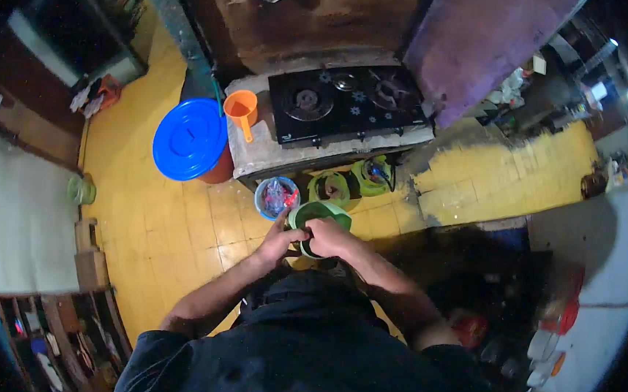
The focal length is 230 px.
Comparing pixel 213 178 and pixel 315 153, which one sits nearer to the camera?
pixel 315 153

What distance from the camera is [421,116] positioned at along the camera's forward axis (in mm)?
986

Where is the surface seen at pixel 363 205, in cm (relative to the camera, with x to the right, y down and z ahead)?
(30.7, 5.9, 139.8)

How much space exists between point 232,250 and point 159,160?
0.73 meters

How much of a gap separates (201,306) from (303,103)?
851 mm

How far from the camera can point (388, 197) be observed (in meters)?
1.42

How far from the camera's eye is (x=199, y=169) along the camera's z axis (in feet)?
3.49

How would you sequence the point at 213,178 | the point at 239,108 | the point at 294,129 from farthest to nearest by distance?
the point at 213,178 → the point at 239,108 → the point at 294,129

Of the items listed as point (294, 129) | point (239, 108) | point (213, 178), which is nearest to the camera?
point (294, 129)

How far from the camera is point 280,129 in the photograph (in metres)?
0.91

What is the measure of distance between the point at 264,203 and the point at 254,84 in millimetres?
639

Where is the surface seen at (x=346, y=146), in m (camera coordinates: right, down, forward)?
(0.141, -0.216, 0.968)

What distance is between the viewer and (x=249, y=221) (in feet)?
4.79

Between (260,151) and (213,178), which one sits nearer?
(260,151)

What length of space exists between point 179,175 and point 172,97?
973 mm

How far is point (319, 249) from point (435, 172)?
1.44 m

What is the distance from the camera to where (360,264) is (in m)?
0.41

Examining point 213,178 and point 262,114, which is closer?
point 262,114

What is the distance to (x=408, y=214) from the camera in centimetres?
147.1

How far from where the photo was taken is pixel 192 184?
1425mm

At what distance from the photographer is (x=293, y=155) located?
96.5 cm

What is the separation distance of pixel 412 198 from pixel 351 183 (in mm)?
507

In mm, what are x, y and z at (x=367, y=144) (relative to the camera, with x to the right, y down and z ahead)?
(244, -233, 993)
